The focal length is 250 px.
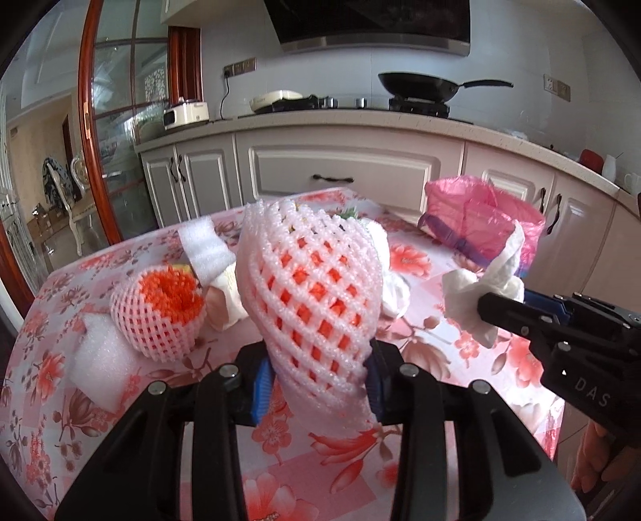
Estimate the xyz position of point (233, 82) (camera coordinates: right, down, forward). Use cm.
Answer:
(-53.5, -113.5, 117.5)

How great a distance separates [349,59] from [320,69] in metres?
0.166

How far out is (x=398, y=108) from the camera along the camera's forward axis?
0.693m

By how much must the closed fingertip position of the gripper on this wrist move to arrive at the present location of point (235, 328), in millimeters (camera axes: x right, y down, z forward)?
(-86, 31, 107)

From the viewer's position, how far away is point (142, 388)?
16.7 centimetres

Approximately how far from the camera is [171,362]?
0.644ft

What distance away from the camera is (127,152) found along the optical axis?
108.4 centimetres

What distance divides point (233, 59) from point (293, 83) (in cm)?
49.8

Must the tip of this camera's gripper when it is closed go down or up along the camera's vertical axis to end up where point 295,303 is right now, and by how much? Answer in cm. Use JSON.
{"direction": "up", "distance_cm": 2.1}

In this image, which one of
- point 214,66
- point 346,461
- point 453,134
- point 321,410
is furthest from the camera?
point 214,66

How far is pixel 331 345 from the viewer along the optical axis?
0.083 m

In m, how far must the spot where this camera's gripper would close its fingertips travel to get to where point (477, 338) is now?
0.110

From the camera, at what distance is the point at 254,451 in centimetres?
13.7

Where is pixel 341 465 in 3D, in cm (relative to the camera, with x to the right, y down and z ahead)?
(1.6, 14.0, 12.9)

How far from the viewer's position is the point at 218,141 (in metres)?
0.799

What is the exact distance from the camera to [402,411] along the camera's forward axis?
2.51 inches

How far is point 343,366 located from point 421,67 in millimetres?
1271

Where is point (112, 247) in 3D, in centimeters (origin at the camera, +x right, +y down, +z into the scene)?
(-45.8, -3.6, 40.5)

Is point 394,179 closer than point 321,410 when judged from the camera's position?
No

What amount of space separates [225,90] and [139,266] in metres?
1.459

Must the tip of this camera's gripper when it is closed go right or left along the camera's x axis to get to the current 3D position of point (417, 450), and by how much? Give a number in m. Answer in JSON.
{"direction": "right", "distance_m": 0.024}

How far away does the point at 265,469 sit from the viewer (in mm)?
125

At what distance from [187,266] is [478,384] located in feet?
1.008

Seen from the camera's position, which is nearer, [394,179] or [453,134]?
[453,134]

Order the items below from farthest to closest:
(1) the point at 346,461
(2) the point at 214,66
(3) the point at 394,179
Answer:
(2) the point at 214,66 > (3) the point at 394,179 > (1) the point at 346,461

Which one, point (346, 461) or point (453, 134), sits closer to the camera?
point (346, 461)

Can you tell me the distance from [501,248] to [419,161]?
0.388 metres
